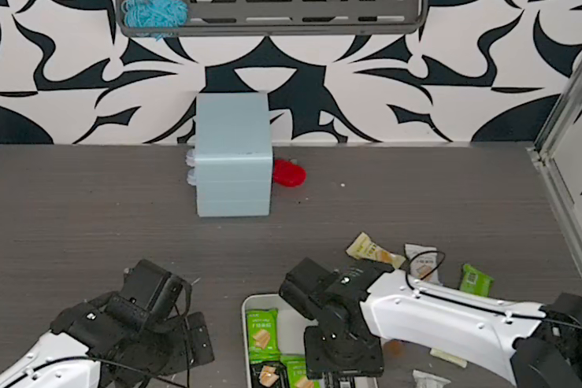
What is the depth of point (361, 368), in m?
0.796
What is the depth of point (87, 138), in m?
1.249
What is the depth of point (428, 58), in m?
1.124
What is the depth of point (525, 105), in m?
1.188
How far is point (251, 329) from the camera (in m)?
0.935
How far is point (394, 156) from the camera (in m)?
1.225
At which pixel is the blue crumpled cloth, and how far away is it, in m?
(159, 12), 0.924 m
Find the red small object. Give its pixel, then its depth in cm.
(287, 174), 117.5 cm
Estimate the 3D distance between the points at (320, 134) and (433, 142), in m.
0.239
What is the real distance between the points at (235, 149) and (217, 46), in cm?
22.8
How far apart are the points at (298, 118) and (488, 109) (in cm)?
38.1
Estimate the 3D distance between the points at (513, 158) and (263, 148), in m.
0.579
